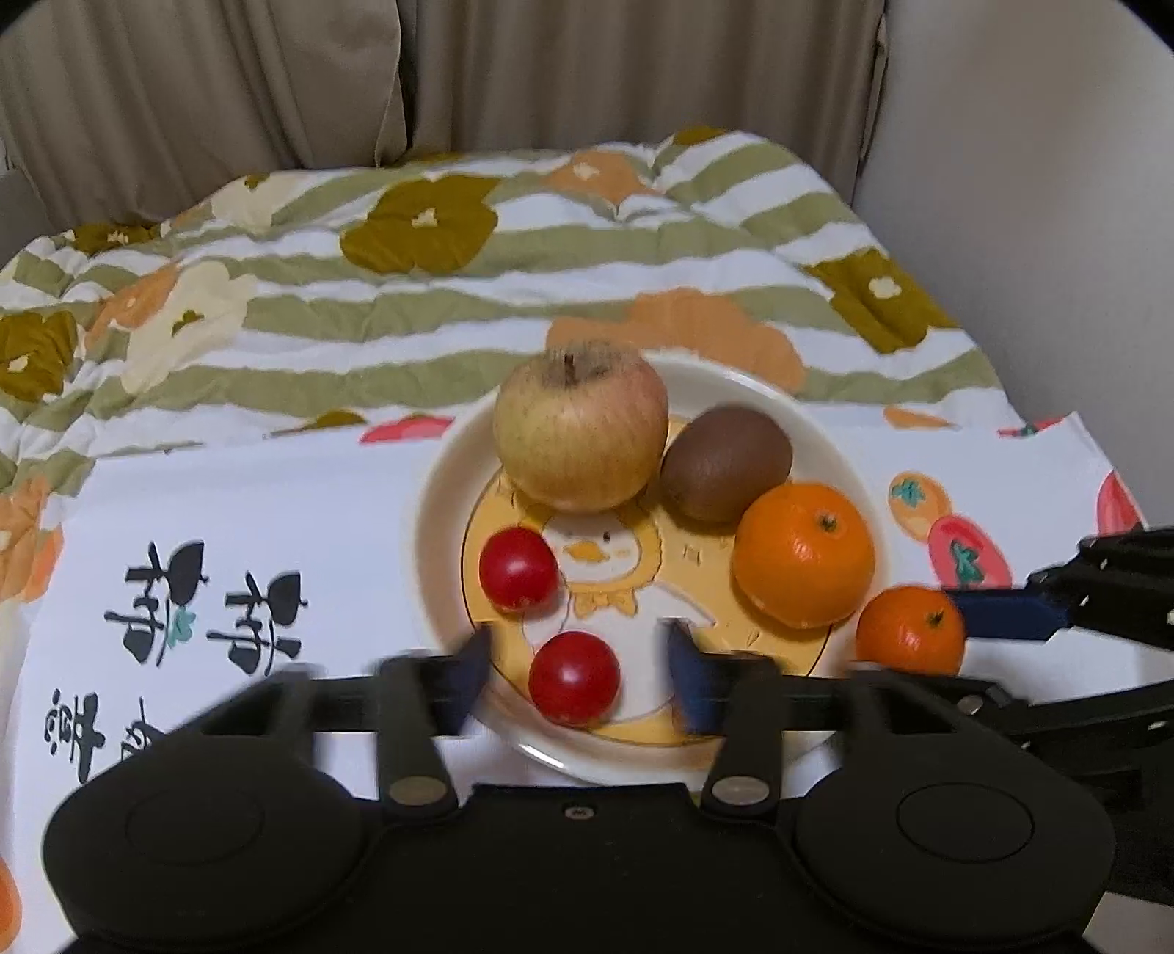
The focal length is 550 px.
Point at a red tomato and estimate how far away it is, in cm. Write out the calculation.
Pixel: (577, 667)
Opposite edges: (564, 724), (584, 631)
Size in pixels = sqrt((584 - 564)^2 + (724 - 631)^2) = 95 px
Actual size ≈ 3.2 cm
Depth = focal length * actual size / size in pixels = 550 * 3.2 / 95 = 18.5 cm
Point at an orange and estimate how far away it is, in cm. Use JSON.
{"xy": [805, 558], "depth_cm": 18.4}
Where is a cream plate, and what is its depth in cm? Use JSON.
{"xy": [670, 571], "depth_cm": 22.6}
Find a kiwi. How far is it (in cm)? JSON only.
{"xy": [731, 452], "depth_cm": 22.0}
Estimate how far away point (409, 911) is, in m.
0.042
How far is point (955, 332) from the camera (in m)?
0.571
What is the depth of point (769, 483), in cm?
22.2
